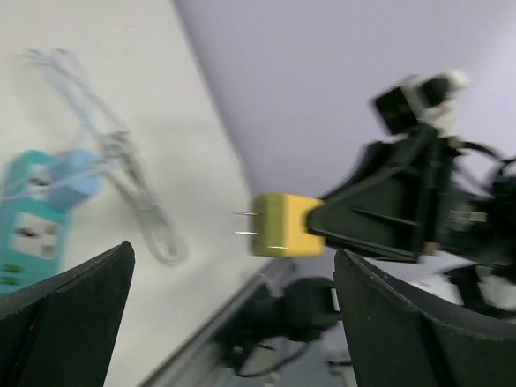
Q1. Does a leftward nudge carry the teal power strip away from the centre or toward the centre of the image?
A1. Away from the centre

Q2. If the photo were rotated 360 degrees, which side would the teal power strip end up on, left or right?
A2. Left

